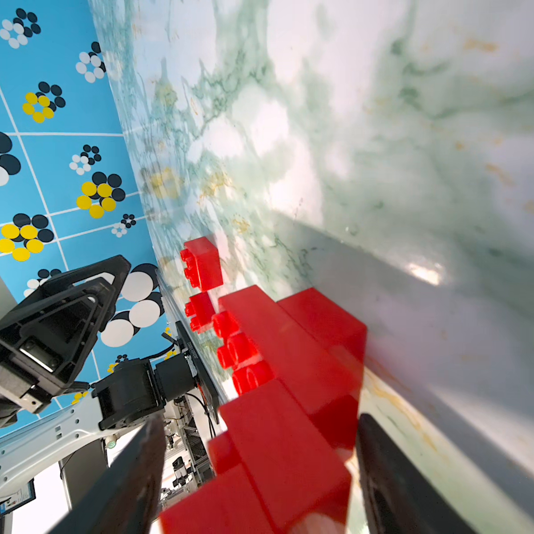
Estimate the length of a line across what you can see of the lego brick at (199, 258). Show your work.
Real size ≈ 3.9 cm
Opposite edges: (195, 239), (207, 290)
Size in the image = √((207 - 195)² + (290 - 239)²) = 52 px
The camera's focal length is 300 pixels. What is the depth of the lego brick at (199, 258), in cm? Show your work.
Depth = focal length · real size / size in the image = 300 · 3.9 / 52 = 22.5 cm
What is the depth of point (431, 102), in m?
0.065
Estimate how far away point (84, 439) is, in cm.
43.6
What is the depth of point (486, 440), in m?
0.076
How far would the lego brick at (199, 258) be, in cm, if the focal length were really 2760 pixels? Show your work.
Depth = focal length · real size / size in the image = 2760 · 3.9 / 52 = 207.0 cm
